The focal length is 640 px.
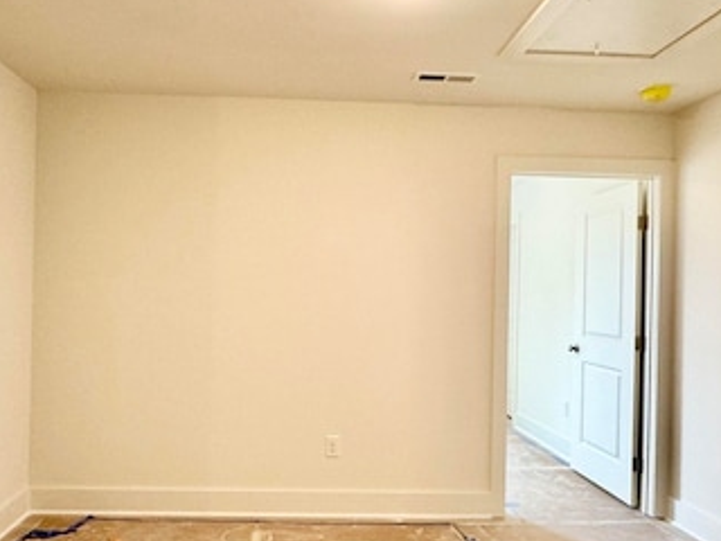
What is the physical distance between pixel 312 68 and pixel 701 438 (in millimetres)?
2734

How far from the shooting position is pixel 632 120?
386 cm

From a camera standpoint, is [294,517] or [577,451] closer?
[294,517]

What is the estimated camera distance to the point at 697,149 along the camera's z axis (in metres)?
3.68

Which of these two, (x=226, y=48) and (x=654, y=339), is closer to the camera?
(x=226, y=48)

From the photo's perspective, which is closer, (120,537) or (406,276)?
(120,537)

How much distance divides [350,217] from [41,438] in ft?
6.87

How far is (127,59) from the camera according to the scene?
3.03 meters

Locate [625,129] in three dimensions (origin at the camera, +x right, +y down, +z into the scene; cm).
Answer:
(147, -75, 386)

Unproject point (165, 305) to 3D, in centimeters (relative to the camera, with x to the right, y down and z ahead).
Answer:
(-108, 21, 347)

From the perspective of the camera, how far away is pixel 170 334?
3.45 m

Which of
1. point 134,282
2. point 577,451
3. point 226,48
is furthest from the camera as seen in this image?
point 577,451

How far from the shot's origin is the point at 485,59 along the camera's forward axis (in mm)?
3084

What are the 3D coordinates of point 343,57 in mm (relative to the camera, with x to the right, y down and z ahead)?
(-89, -923, 3034)

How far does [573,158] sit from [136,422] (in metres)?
2.84

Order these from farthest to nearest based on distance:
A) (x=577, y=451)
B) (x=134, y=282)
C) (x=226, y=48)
(x=577, y=451)
(x=134, y=282)
(x=226, y=48)

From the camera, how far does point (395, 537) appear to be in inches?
124

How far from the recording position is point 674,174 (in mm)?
3850

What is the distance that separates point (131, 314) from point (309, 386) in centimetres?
106

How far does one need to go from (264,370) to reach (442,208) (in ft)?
4.40

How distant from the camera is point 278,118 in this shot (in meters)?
3.62

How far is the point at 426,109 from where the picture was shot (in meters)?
3.73

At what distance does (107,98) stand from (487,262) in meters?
2.26
